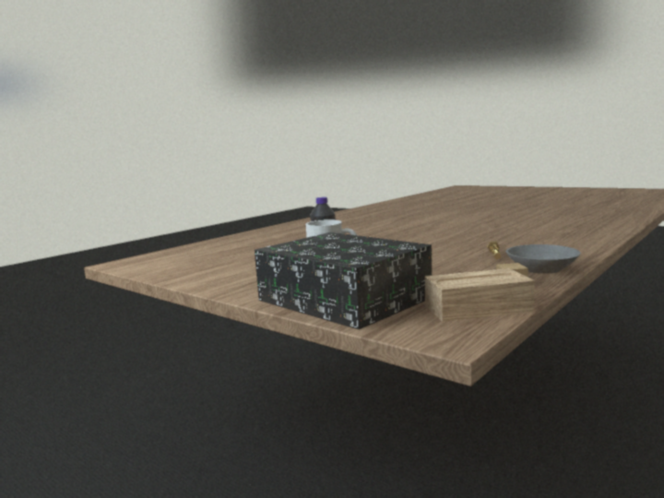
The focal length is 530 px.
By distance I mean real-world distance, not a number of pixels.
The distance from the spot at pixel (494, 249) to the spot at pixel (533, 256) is 91 mm.
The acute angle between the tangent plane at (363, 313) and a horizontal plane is 90 degrees.
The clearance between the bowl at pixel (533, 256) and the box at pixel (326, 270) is 222 mm.
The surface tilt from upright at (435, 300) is 0 degrees.
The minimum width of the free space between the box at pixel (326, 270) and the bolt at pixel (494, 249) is 291 mm.
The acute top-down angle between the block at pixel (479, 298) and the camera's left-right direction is 8 degrees.
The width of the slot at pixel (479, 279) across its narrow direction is 40 mm.
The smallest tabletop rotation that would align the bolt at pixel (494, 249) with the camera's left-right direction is 78 degrees.
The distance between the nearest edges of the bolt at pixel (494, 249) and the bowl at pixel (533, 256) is 36 mm.
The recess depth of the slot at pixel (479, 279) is 4 mm.
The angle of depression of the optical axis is 12 degrees.
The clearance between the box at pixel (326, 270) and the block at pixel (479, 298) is 13 mm.
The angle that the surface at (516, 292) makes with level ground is 90 degrees.
